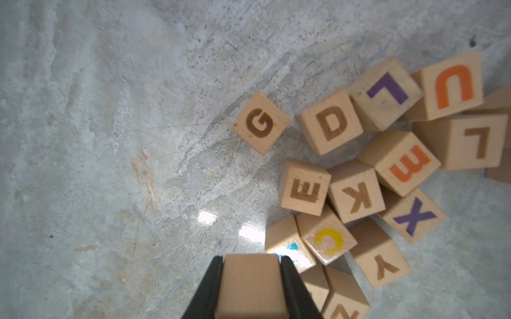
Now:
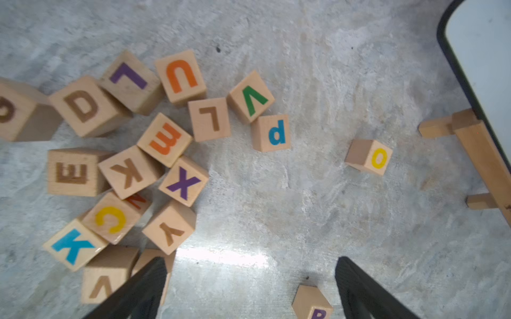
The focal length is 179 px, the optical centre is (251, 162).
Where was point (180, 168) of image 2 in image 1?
[416, 199]
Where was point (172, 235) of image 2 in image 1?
[385, 270]
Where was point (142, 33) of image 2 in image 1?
[378, 31]
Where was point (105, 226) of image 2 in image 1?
[322, 246]
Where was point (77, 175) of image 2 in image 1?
[309, 192]
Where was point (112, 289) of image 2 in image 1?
[316, 306]
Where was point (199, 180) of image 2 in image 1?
[434, 216]
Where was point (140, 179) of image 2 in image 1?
[368, 205]
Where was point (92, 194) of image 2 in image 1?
[318, 214]
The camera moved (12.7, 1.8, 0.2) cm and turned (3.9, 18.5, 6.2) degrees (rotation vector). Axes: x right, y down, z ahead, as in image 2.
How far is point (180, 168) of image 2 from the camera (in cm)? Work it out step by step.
In image 1: (416, 199)
Lens distortion: small
Corrected for the turn = (416, 199) rotated by (-3.9, -18.5, -6.2) degrees = (335, 191)
Shift in x = 335 - 180 = 155 px
Pixels from centre = 335 - 251 = 84 px
Depth = (focal length × move right - pixels from centre × move ahead) / shift = (179 × 12.7 - 84 × 0.2) / 155 = (2273.3 - 16.8) / 155 = 2256.5 / 155 = 14.6 cm
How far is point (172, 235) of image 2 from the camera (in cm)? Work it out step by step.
In image 1: (385, 270)
Lens distortion: small, but non-square pixels can throw off triangulation
Estimated depth ≈ 15.0 cm
